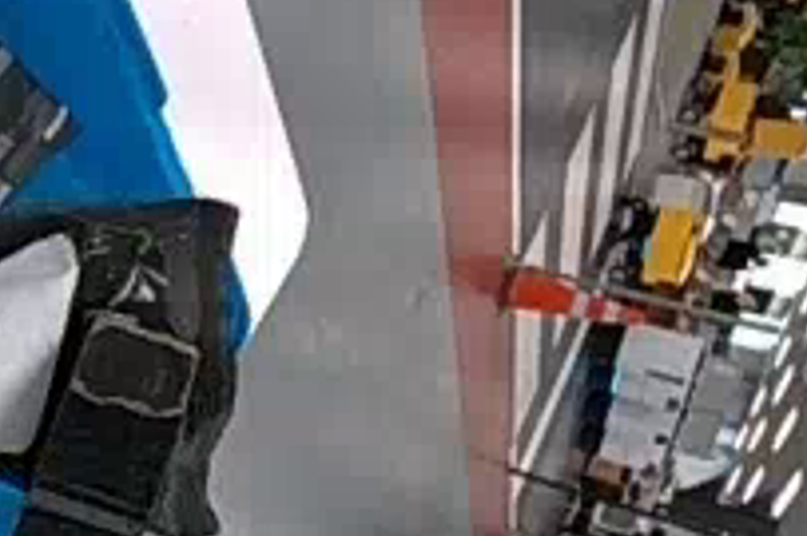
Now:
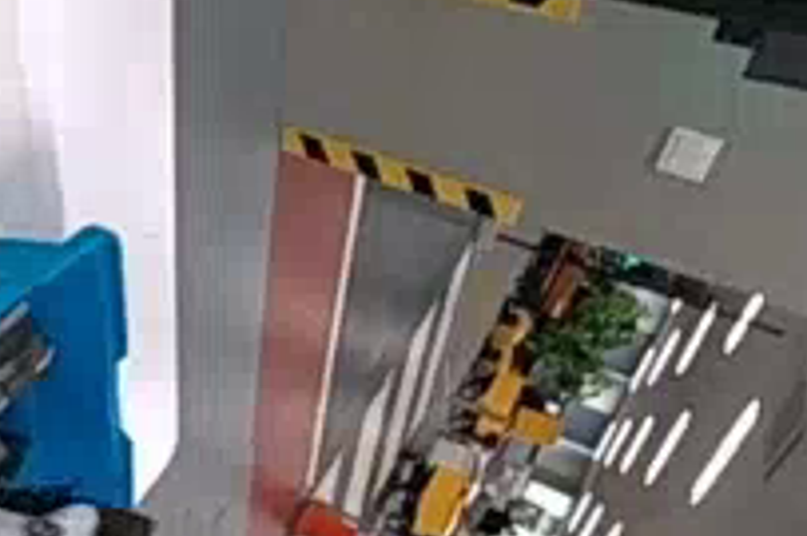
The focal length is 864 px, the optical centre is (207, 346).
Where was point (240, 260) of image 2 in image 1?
[388, 15]
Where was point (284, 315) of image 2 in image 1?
[451, 64]
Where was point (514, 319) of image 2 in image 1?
[739, 17]
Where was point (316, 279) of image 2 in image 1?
[483, 16]
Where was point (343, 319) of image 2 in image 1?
[524, 57]
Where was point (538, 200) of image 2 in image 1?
out of view
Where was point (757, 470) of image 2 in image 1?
out of view
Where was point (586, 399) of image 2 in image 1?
out of view
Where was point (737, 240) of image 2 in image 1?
out of view
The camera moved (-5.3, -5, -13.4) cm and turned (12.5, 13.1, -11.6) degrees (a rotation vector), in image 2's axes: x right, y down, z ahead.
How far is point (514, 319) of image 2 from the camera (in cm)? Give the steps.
In image 1: (739, 17)
Lens distortion: small
Corrected for the turn = (739, 17) rotated by (-12.5, -13.1, 11.6) degrees = (510, 319)
Shift in x = 510 - 514 = -4 px, too small to triangulate
Estimated depth ≈ 1067.6 cm
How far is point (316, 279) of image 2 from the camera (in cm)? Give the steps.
In image 1: (483, 16)
Lens distortion: small
Corrected for the turn = (483, 16) rotated by (-12.5, -13.1, 11.6) degrees = (305, 265)
Shift in y = 265 - 279 = -14 px
Pixels from centre = 265 - 346 = -81 px
Depth = (focal length × move down - pixels from centre × move ahead) / shift = (864 × (-5) - (-81) × (-13.4)) / (-14) = (-4320 - 1085.4) / (-14) = -5405.4 / (-14) = 386.1 cm
